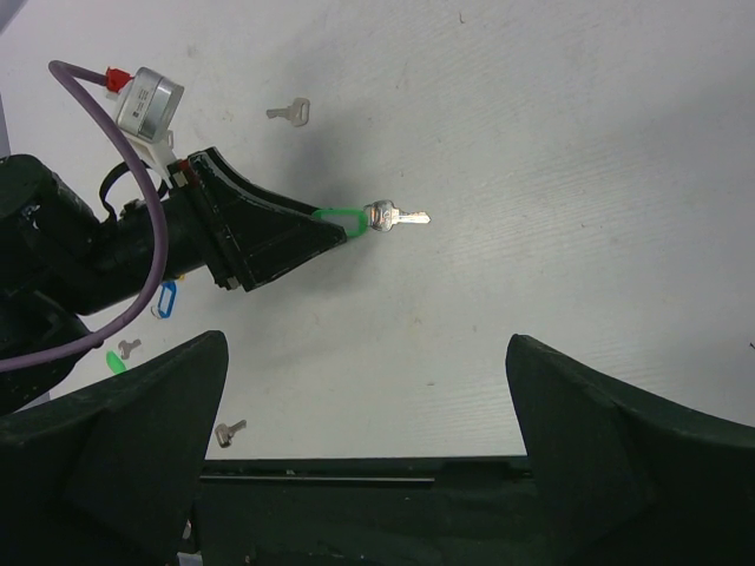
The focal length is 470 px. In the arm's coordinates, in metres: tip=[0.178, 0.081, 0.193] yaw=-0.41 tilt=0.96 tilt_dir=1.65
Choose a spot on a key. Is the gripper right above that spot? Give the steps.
Key: at (395, 217)
Where the gripper would land: (532, 294)
Offset right in the image ≈ -0.107 m
Offset up in the image ≈ 0.055 m
Image right, in the arm's axes = (cos(yaw), sin(yaw)) = (cos(-0.41), sin(-0.41)) = (0.917, -0.399)
Image up, in the arm's axes = (-sin(yaw), cos(yaw)) = (0.399, 0.917)
Move = offset right · image right + offset up · image up = -0.107 · (0.917, -0.399) + 0.055 · (0.399, 0.917) = (-0.076, 0.093) m
New position = tip + move = (0.178, 0.081) + (-0.076, 0.093) = (0.102, 0.174) m
Length of the move = √((-0.076)² + 0.093²) = 0.120 m
Lined up (within 0.02 m)? 0.120 ≥ 0.02, so no
